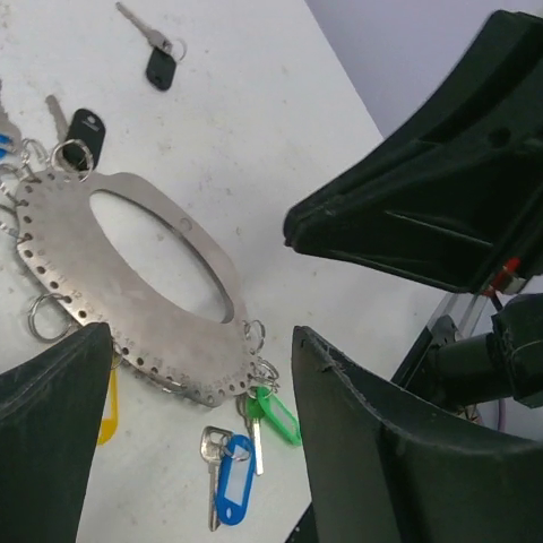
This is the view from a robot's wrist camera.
Q: If every pixel's x is replaced by image width minus x, does the black-tagged key seen at (87,129) then sit to the left or right of the blue-tagged key seen at (238,466)?
A: right
Q: From the camera's viewpoint, would 'go right of the green tag seen at (277,413)' be a good hint for finding the black-tagged key seen at (87,129)?
A: no
